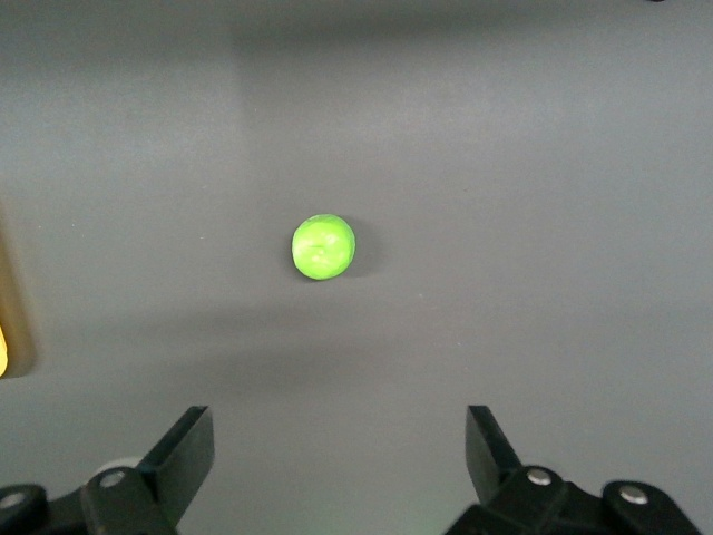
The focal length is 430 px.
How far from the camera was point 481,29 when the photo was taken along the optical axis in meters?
0.505

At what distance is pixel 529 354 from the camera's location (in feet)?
1.935

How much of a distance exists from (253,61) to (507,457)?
1.709 ft

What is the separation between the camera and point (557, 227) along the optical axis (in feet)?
1.815

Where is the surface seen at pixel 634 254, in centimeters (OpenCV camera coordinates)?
(36.1, -1.9, 56.1)

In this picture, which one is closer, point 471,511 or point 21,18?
point 471,511

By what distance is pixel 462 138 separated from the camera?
0.530 meters

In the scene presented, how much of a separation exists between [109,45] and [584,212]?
2.021 ft

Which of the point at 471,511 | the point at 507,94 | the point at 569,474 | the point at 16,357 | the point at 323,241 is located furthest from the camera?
the point at 569,474

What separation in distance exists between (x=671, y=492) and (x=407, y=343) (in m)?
0.464

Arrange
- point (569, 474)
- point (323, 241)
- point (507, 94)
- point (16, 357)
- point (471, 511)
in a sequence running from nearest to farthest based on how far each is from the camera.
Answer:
point (471, 511)
point (323, 241)
point (507, 94)
point (16, 357)
point (569, 474)

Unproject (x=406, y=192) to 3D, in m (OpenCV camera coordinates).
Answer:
(0.059, -0.097, 0.543)

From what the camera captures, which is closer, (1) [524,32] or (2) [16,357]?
(1) [524,32]

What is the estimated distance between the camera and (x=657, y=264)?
1.851ft

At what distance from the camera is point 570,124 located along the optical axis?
1.729ft

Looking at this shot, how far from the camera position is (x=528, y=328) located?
0.581m

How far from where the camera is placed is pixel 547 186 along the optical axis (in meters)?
0.542

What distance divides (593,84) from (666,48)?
3.64 inches

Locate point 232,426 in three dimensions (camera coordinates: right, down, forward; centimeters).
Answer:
(-18.1, 22.3, 61.0)

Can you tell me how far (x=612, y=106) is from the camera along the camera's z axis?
523 millimetres

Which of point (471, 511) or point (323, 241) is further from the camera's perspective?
point (323, 241)

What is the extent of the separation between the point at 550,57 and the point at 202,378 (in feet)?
1.995

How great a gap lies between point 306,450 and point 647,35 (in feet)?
2.268
